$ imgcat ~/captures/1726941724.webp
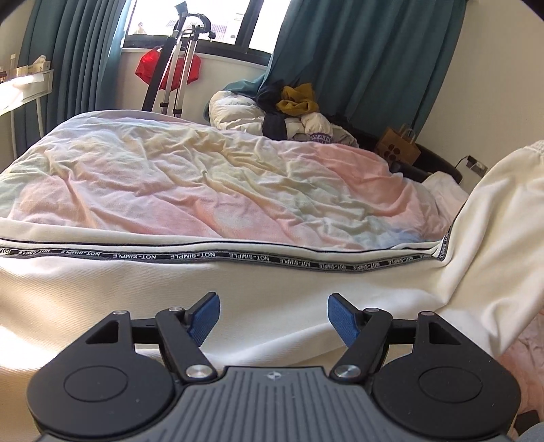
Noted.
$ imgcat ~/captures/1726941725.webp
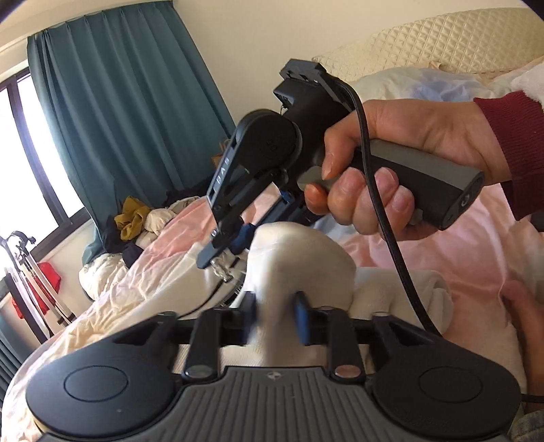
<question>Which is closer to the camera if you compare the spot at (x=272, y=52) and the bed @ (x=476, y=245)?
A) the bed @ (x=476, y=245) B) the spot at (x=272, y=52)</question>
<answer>A) the bed @ (x=476, y=245)</answer>
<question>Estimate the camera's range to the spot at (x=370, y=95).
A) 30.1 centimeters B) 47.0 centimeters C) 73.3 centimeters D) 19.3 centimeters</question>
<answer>C) 73.3 centimeters</answer>
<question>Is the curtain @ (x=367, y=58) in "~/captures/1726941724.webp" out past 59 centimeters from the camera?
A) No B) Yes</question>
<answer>B) Yes</answer>
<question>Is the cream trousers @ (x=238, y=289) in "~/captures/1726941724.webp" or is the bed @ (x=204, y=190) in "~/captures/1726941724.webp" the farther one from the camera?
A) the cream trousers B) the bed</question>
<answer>B) the bed</answer>
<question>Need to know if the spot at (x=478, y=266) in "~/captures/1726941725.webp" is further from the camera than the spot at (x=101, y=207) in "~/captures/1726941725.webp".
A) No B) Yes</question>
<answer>A) No</answer>
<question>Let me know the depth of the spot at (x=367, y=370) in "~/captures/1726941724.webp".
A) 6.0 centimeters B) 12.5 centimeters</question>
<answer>A) 6.0 centimeters</answer>
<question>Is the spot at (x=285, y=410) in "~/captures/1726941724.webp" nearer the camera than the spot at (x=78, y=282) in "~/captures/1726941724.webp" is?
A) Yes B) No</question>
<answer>A) Yes</answer>
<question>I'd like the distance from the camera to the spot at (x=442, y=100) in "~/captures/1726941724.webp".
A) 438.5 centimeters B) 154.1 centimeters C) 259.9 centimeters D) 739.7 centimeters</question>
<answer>B) 154.1 centimeters</answer>
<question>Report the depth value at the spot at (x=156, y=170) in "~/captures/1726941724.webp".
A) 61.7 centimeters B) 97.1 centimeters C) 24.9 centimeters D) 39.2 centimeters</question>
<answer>D) 39.2 centimeters</answer>
